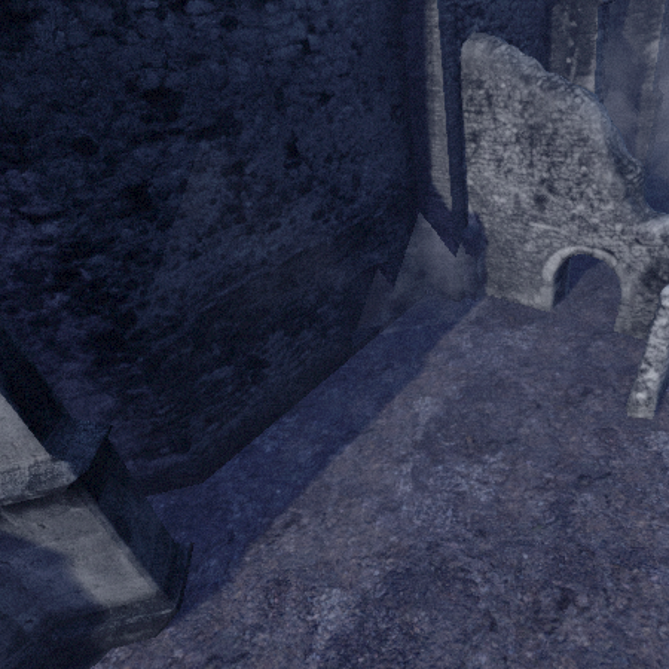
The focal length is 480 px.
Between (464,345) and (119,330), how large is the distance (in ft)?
18.4

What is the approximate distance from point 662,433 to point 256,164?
6.53m

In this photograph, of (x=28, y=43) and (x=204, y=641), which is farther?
(x=204, y=641)

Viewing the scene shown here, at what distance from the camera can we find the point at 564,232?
7.90 metres

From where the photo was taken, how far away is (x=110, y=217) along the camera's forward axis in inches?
214

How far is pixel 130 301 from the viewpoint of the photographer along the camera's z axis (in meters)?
5.79

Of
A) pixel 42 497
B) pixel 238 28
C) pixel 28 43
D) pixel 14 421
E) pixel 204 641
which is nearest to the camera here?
pixel 14 421

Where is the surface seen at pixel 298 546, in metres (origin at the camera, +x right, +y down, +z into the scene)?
(-0.42, 2.62, 5.87)

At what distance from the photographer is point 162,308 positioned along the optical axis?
6082mm

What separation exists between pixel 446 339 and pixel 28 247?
21.1ft

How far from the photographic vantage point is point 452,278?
9.70 meters

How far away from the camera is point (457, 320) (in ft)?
30.6

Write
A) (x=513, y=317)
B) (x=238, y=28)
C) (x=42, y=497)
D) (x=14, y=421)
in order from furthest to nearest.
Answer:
(x=513, y=317), (x=238, y=28), (x=42, y=497), (x=14, y=421)

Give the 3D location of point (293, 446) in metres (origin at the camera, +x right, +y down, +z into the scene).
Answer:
(-0.58, 1.73, 7.36)

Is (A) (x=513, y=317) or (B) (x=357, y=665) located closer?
(B) (x=357, y=665)

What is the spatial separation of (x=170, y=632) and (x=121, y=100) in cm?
569

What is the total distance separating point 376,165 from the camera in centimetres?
819

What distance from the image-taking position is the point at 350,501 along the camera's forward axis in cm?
624

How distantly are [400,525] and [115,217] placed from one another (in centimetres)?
481

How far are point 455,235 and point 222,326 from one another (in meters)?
4.95

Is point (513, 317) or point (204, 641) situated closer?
point (204, 641)

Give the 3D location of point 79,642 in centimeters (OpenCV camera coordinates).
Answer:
(-263, 324, 521)

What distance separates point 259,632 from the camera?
5101 mm
